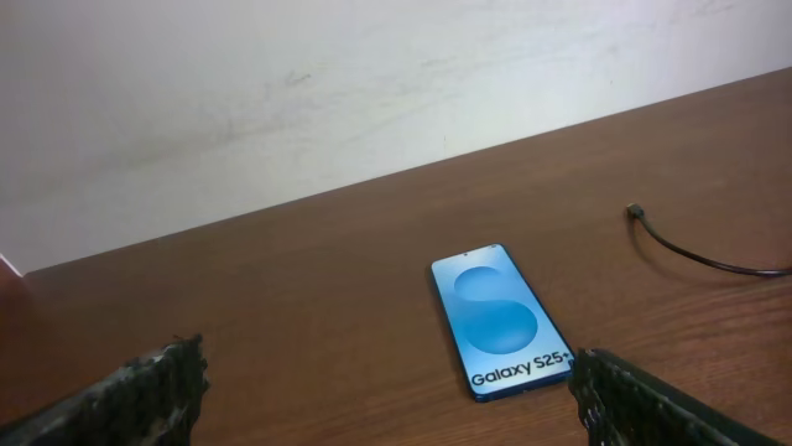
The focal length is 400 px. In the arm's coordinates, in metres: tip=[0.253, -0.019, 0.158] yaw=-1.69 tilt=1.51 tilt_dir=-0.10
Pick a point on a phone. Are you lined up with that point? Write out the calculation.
Phone: pixel (515, 353)
Spot straight below the gripper: below the picture
Error right in the picture ≈ 0.046 m
Error up in the picture ≈ 0.143 m
Picture right, in the arm's axes = (cos(yaw), sin(yaw)) = (cos(-1.69), sin(-1.69)) = (-0.119, -0.993)
Picture up, in the arm's axes = (-sin(yaw), cos(yaw)) = (0.993, -0.119)
Move = error right × picture right + error up × picture up = 0.046 × (-0.119, -0.993) + 0.143 × (0.993, -0.119) = (0.137, -0.063) m
Goal = tip + move = (0.253, -0.019) + (0.137, -0.063) = (0.390, -0.082) m
Length of the move = √(0.137² + (-0.063)²) = 0.151 m
Lined up (within 0.02 m)? 0.151 ≥ 0.02, so no
